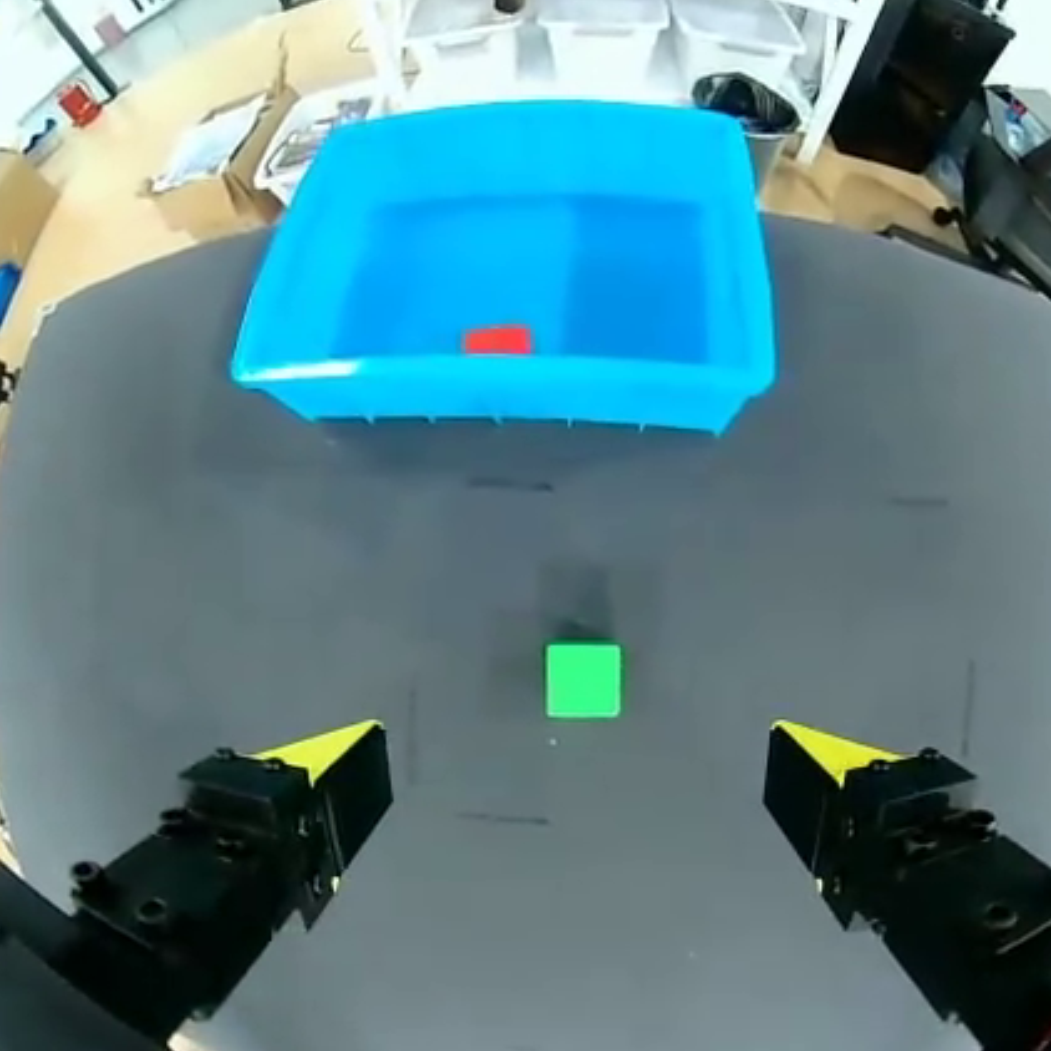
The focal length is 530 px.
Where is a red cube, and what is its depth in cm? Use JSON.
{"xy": [499, 339], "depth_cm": 21.6}
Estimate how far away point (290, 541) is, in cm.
23.6
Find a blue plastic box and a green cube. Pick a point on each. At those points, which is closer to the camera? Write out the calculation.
Blue plastic box: pixel (509, 407), depth ≈ 22.7 cm
Green cube: pixel (584, 678), depth ≈ 20.3 cm
Compare the depths: 20.3 < 22.7
Closer: green cube
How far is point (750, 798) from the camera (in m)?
0.224
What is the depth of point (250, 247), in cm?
26.4
